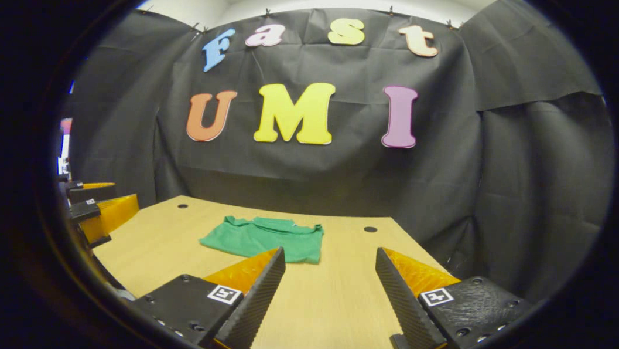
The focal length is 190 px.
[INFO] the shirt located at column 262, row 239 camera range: 23 inches
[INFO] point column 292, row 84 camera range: 31 inches
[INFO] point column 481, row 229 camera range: 21 inches
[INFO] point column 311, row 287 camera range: 15 inches
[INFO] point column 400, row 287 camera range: 3 inches
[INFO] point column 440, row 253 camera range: 27 inches
